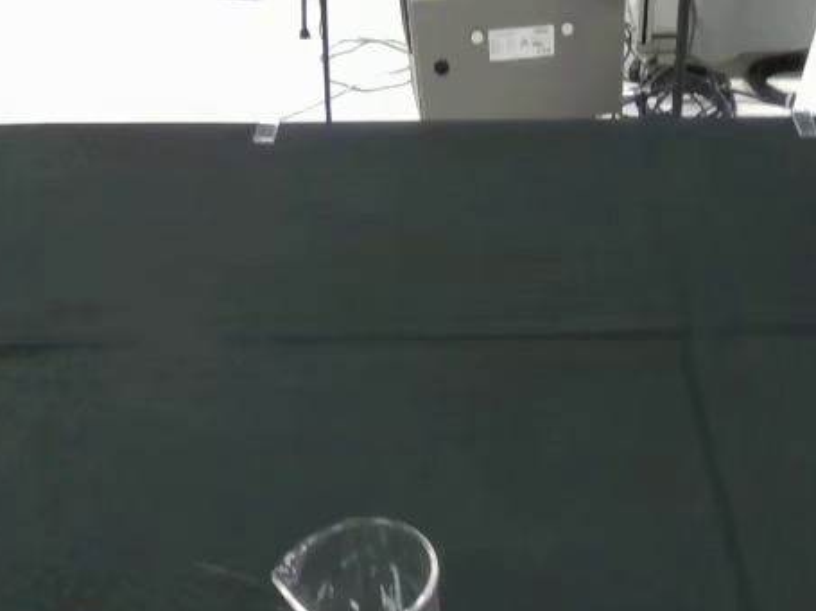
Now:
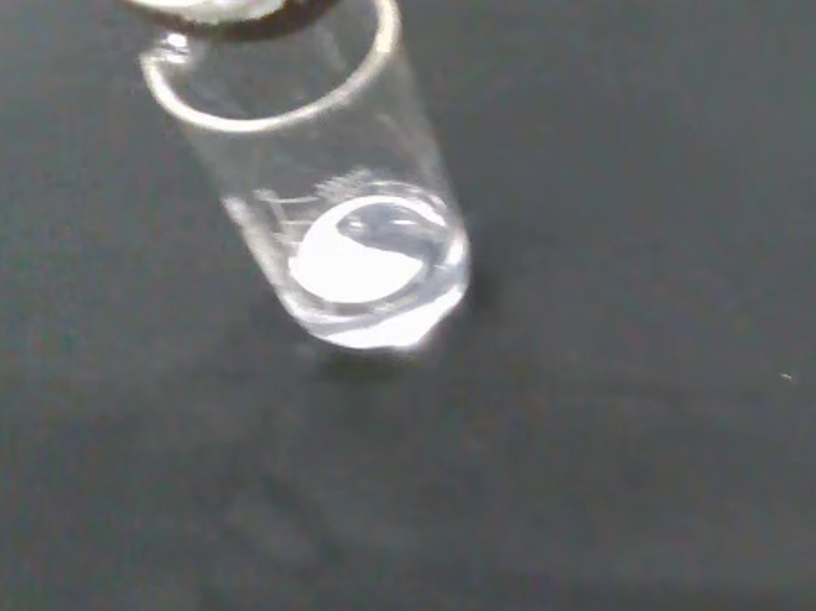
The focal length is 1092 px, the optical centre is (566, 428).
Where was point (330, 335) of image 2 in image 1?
out of view
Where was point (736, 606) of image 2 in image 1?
out of view
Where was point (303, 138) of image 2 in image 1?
out of view
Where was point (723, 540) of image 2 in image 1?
out of view
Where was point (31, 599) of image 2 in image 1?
out of view
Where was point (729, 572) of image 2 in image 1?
out of view
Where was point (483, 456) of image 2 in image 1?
out of view
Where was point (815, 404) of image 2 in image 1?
out of view
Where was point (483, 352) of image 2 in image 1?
out of view
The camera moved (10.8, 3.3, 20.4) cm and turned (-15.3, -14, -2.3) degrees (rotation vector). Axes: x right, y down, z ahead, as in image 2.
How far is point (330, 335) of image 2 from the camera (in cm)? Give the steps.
Same point in image 1: out of view, so can't triangulate
Estimated depth ≈ 36.2 cm
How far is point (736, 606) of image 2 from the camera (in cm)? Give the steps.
Same point in image 1: out of view, so can't triangulate
Estimated depth ≈ 29.7 cm
